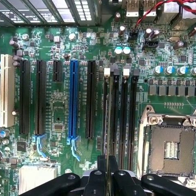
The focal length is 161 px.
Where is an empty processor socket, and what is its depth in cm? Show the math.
Location: (172, 149)
Edge pixels: (171, 174), (174, 125)
Size in pixels = √((174 − 171)² + (174 − 125)²) = 49 px
Physical size ≈ 5.8 cm
Depth = focal length × physical size / size in pixels = 161 × 5.8 / 49 = 19.1 cm
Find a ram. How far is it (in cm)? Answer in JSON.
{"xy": [107, 123], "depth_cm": 19.1}
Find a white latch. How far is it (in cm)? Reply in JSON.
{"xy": [107, 72], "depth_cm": 17.3}
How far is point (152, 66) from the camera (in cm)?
18.6
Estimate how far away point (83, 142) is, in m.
0.196
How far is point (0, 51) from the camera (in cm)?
20.1
